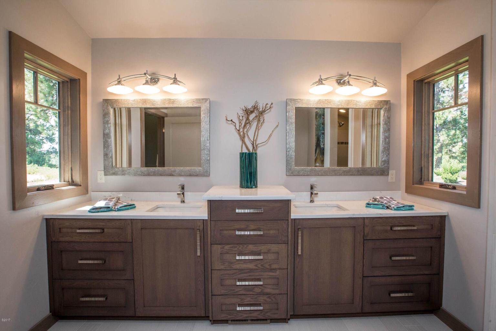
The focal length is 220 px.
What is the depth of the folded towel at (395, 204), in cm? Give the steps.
Opposite edges: (373, 197), (411, 210)
Physical size ≈ 34.0 cm
Apparent size = √((411 - 373)² + (210 - 197)²) = 40 px
Distance = focal length · physical size / apparent size = 220 · 34.0 / 40 = 187.0 cm
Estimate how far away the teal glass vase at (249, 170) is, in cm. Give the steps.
Opposite edges: (248, 151), (248, 188)
Physical size ≈ 32.4 cm
Apparent size = 188 - 151 = 37 px
Distance = focal length · physical size / apparent size = 220 · 32.4 / 37 = 192.6 cm
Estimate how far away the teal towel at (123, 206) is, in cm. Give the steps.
Opposite edges: (114, 209), (136, 206)
Physical size ≈ 18.4 cm
Apparent size = √((136 - 114)² + (209 - 206)²) = 22 px
Distance = focal length · physical size / apparent size = 220 · 18.4 / 22 = 184.0 cm
